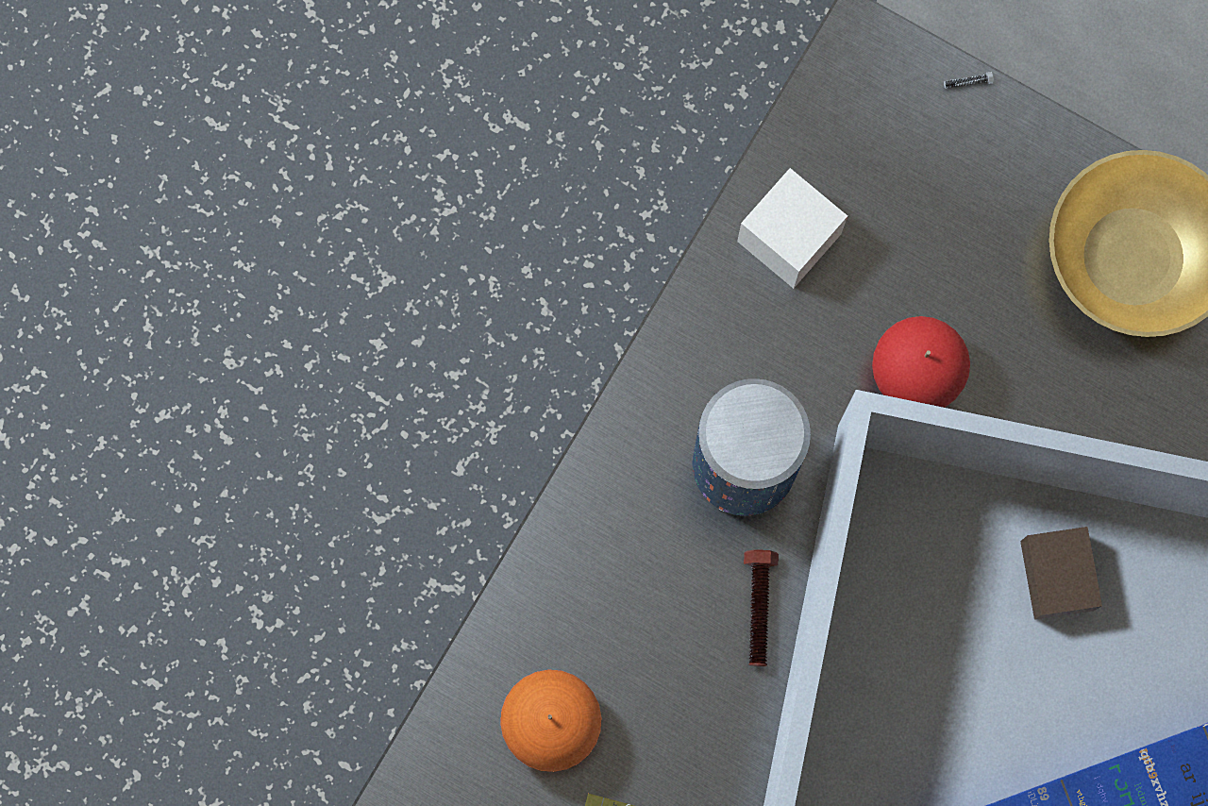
Operator: Determine whether the point at <412, 283> or the bolt at <970, 80> is closer to the camera.
Robot: the bolt at <970, 80>
Operator: Which sits further from the lens, the point at <329, 803> or the cube at <792, 227>?
Robot: the point at <329, 803>
Operator: Please tell me the depth of the can at <750, 446> as seen from the camera.
Robot: 5.1 ft
Operator: Tell me the distance between the can at <750, 446> and the point at <412, 283>.
Robot: 2.9 ft
Operator: Estimate the true distance between the cube at <792, 227> and the bolt at <970, 80>.
Robot: 0.6 ft
